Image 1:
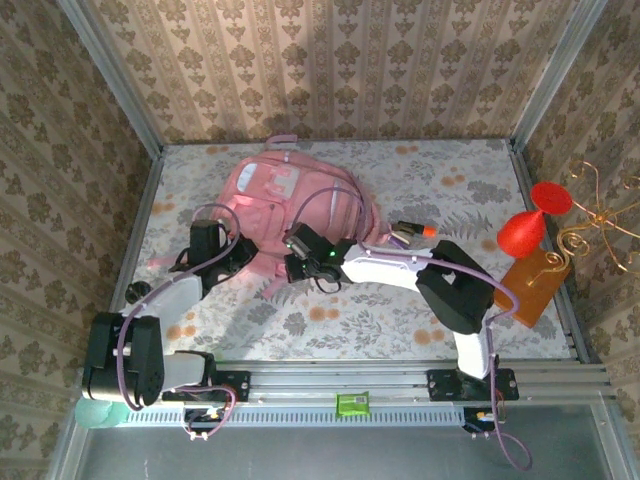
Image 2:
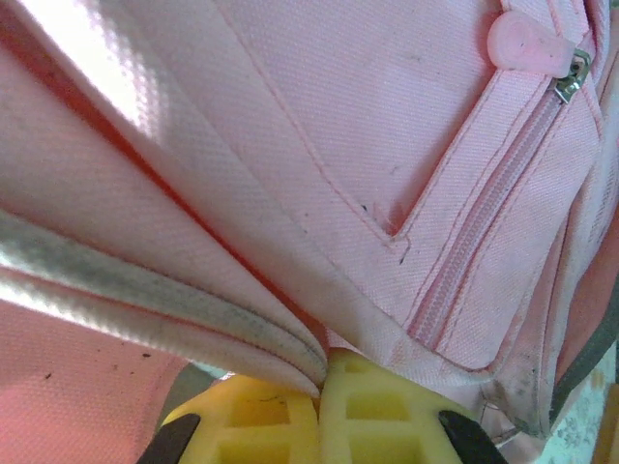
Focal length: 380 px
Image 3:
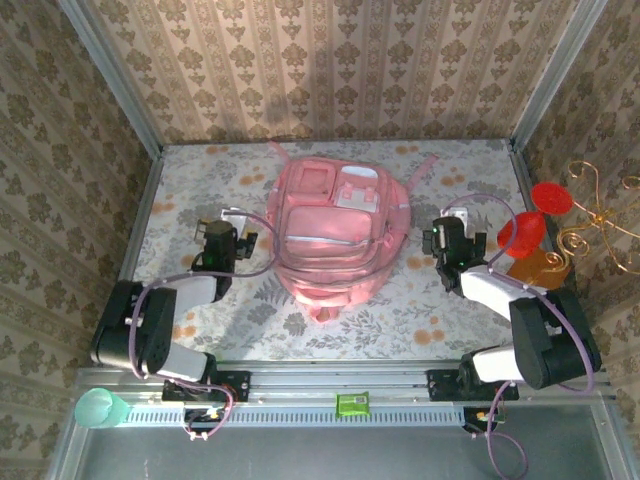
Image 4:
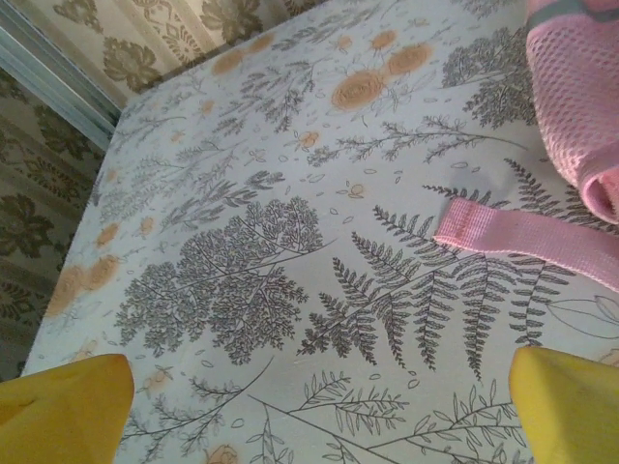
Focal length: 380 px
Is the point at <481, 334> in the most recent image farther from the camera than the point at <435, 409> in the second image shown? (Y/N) Y
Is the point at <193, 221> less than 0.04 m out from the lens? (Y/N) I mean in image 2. N
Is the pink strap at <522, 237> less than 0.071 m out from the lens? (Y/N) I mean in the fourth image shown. N
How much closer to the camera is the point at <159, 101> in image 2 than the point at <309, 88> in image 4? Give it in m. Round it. 0.25 m
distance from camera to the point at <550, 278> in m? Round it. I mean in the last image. 0.16 m
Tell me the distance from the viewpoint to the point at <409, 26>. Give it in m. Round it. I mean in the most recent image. 0.29 m
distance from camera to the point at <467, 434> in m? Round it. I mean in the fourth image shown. 0.14 m
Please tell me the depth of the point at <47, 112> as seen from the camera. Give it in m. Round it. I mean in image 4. 0.43 m
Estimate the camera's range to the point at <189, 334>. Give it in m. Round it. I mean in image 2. 0.06 m
